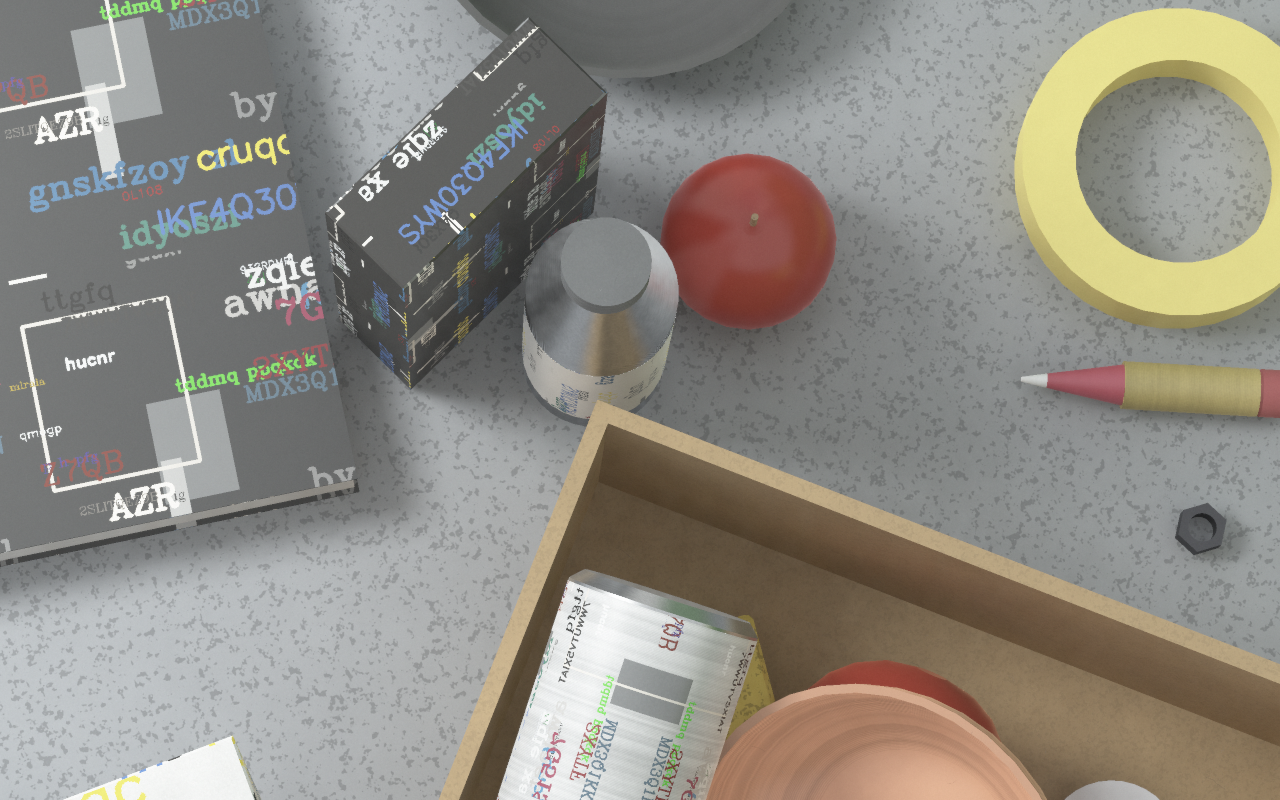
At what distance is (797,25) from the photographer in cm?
167.3

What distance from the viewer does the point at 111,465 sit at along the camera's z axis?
1.60 metres

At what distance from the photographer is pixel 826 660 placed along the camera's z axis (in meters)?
1.63

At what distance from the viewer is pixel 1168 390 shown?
1635 mm

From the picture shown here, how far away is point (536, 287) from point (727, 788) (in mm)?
181

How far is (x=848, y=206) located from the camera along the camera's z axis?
5.451 ft

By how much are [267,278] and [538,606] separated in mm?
173

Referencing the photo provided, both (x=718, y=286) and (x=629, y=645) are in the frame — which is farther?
(x=718, y=286)

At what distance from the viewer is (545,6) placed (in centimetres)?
166.2

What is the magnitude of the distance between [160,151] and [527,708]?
268 millimetres

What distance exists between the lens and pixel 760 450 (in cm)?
164.3

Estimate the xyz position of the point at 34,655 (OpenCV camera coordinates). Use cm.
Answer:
(-21.7, 9.1, 161.9)

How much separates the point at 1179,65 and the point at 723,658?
324 mm

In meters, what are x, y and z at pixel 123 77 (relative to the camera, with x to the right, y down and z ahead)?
(-0.186, -0.116, 1.631)

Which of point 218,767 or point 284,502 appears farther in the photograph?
point 284,502

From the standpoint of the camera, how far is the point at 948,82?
1.67 m

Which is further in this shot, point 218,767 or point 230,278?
point 230,278
